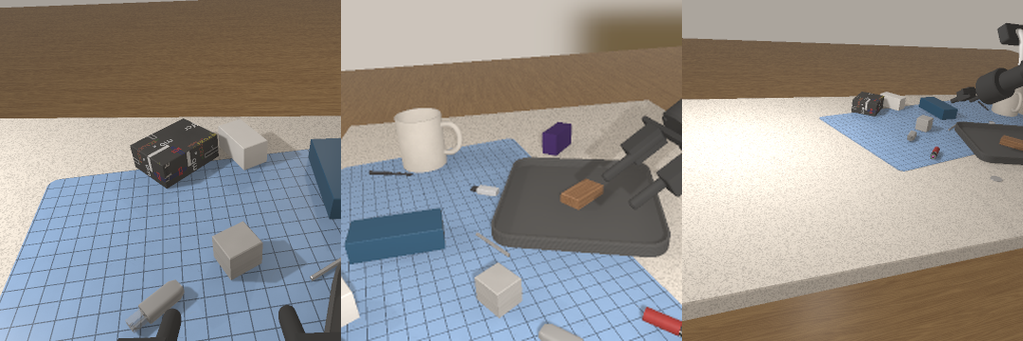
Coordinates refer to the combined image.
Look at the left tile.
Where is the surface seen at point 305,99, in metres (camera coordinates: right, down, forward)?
(0.787, -0.415, 1.848)

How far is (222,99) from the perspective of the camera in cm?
197.5

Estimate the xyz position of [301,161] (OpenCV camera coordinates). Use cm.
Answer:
(18.1, -1.3, 43.9)

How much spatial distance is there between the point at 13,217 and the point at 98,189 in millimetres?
102

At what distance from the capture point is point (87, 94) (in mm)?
2266

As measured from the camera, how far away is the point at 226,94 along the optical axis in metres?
2.03

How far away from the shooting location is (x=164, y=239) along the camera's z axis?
36.9 centimetres

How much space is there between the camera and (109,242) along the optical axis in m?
0.38

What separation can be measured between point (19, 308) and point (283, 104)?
5.811ft

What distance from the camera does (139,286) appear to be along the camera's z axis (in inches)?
12.87

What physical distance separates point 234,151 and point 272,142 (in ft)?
0.25

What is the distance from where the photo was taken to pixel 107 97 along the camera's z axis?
219.5 cm

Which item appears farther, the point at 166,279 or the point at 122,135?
the point at 122,135

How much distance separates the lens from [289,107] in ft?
5.91

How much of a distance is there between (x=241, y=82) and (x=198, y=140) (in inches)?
71.83

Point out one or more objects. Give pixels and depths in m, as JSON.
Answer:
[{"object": "block", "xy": [237, 249], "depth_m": 0.300}, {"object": "plug", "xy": [155, 305], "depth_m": 0.293}]
